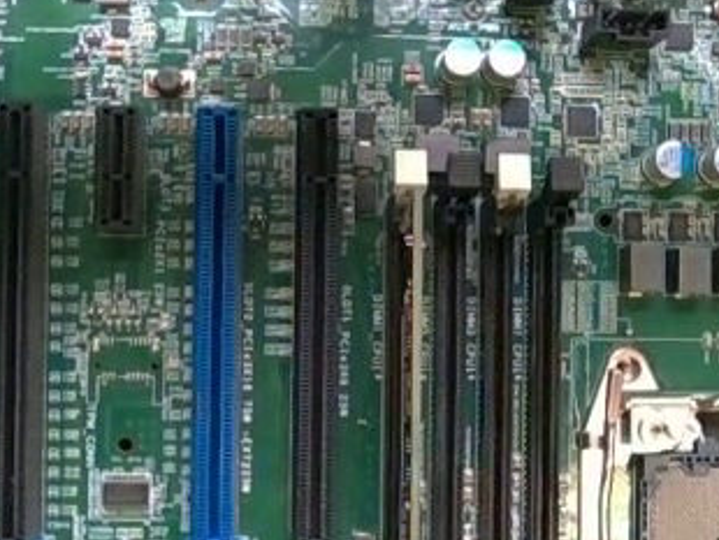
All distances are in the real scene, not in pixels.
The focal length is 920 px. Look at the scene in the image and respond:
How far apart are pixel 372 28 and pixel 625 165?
63mm

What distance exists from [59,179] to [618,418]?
131 mm

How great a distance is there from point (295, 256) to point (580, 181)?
0.198ft

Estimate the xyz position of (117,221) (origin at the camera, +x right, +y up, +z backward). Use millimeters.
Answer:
(-50, 10, -188)

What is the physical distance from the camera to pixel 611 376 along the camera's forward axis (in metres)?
0.198

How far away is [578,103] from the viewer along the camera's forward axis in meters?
0.203

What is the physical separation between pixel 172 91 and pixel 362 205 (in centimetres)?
4.7

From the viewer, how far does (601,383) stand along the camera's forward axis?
0.199m

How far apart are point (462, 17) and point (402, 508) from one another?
108 mm

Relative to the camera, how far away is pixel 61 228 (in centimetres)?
19.4

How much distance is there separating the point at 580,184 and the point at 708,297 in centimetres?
4.5

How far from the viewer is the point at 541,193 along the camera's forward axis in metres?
0.190

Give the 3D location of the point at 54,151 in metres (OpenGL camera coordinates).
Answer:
(-0.065, 0.025, -0.195)

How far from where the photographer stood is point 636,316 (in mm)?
201

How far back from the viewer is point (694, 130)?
8.05 inches

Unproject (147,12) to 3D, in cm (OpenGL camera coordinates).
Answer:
(-4.6, 5.5, -19.8)

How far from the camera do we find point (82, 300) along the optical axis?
19.3cm

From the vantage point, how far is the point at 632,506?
197 millimetres
